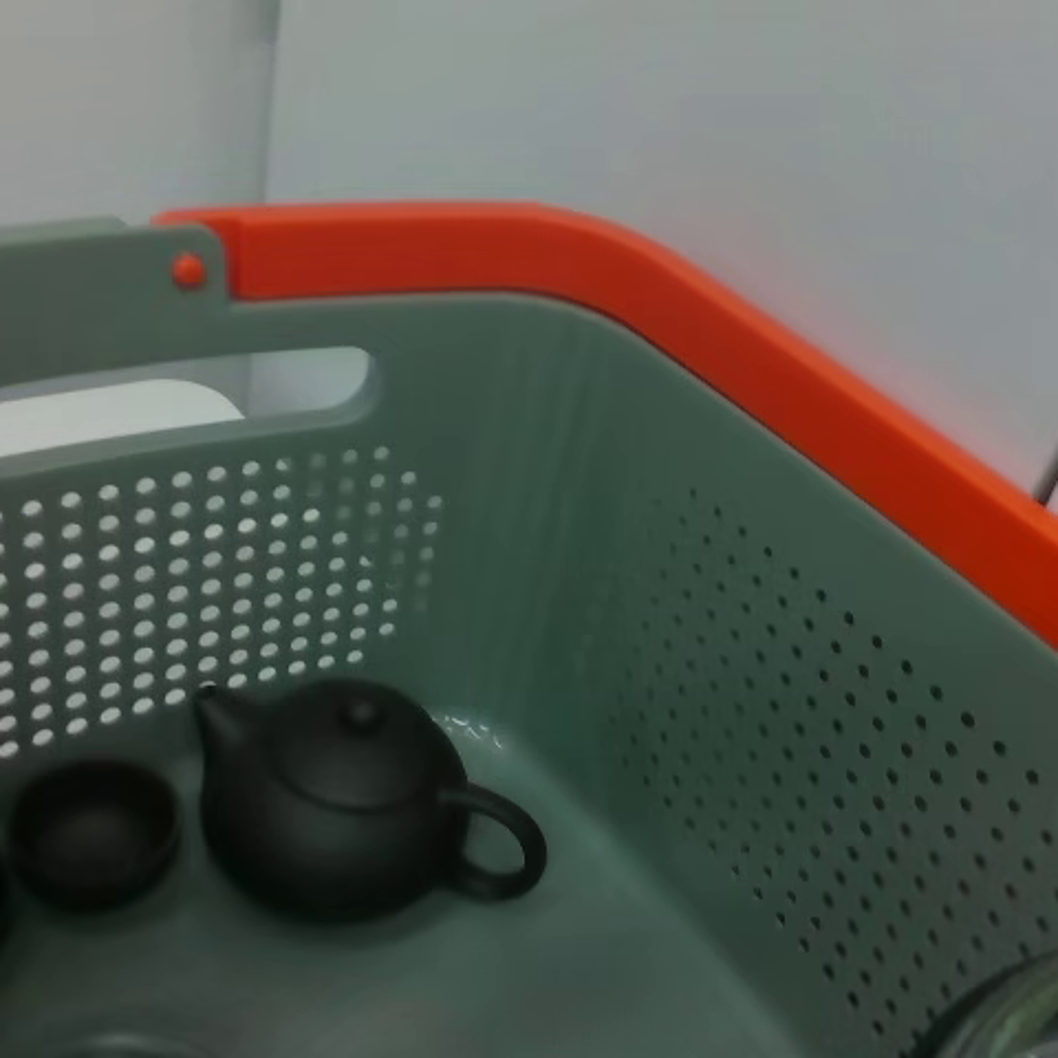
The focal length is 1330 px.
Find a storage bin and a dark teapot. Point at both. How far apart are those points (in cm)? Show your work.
Storage bin: pixel (849, 737), depth ~ 36.6 cm
Dark teapot: pixel (340, 803), depth ~ 37.9 cm
Difference across the image ~ 14.3 cm
Depth difference = 37.9 - 36.6 = 1.3 cm
Distance = sqrt(difference across the image**2 + depth difference**2) = sqrt(14.3**2 + 1.3**2) = 14.4 cm
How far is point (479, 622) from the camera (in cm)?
46.7
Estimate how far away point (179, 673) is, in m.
0.420
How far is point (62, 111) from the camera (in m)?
0.588
